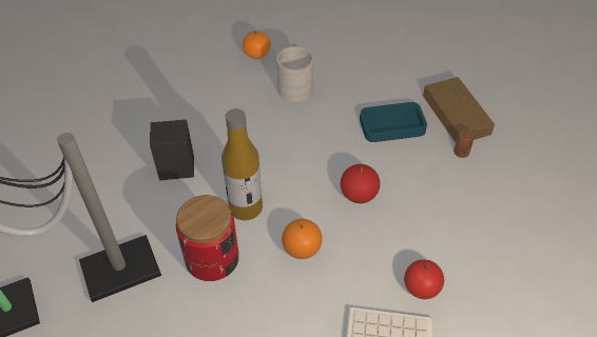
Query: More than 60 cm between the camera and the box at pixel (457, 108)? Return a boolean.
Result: true
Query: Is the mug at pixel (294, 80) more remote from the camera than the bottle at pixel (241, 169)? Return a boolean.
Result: true
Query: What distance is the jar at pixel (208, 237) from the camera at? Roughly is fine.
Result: approx. 95 cm
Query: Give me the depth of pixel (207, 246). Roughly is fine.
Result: approx. 96 cm
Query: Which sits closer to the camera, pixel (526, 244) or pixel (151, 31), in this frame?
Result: pixel (526, 244)
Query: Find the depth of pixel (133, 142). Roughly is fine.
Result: approx. 123 cm
